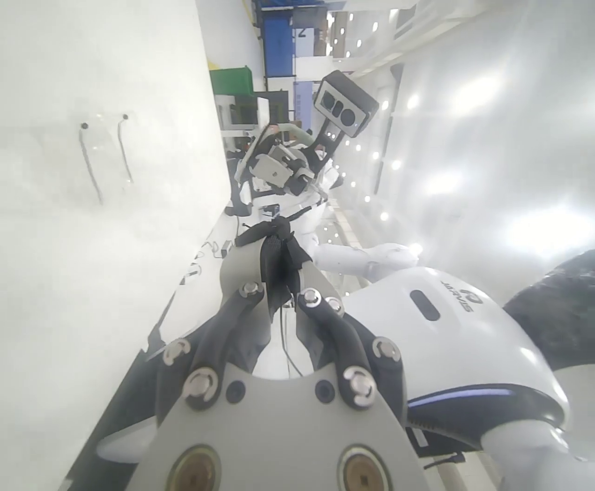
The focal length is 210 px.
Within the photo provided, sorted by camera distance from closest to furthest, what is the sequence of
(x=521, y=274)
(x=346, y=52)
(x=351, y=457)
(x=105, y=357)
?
(x=351, y=457) < (x=105, y=357) < (x=521, y=274) < (x=346, y=52)

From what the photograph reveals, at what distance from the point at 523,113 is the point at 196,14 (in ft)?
15.980

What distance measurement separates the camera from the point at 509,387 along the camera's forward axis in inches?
11.35

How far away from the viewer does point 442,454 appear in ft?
1.411

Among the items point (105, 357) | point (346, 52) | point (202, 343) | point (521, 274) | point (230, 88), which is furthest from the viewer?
point (346, 52)

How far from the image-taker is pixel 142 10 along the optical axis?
1.132 ft

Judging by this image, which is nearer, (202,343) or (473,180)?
(202,343)

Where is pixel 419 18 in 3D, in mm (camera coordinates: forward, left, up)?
(4019, -2580, 4375)

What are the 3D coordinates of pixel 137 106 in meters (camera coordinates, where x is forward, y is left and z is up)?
(0.327, 0.235, 0.217)

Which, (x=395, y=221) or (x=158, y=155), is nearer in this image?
(x=158, y=155)

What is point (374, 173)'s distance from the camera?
19.144 ft

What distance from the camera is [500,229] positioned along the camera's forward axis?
11.328ft

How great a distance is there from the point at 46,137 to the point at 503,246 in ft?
16.421

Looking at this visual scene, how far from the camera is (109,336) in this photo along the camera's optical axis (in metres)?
0.266

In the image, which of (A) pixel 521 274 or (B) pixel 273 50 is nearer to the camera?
(A) pixel 521 274

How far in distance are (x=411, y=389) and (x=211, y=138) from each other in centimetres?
75.1

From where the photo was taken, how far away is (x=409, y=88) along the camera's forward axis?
4.772 meters

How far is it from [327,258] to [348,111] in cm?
42.3

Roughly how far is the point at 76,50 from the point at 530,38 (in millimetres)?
5462

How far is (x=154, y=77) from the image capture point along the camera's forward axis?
14.57 inches

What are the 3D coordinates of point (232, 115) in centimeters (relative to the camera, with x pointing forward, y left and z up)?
(295.5, 76.4, 183.0)

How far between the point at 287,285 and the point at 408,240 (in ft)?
18.740

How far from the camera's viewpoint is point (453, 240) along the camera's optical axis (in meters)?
4.134
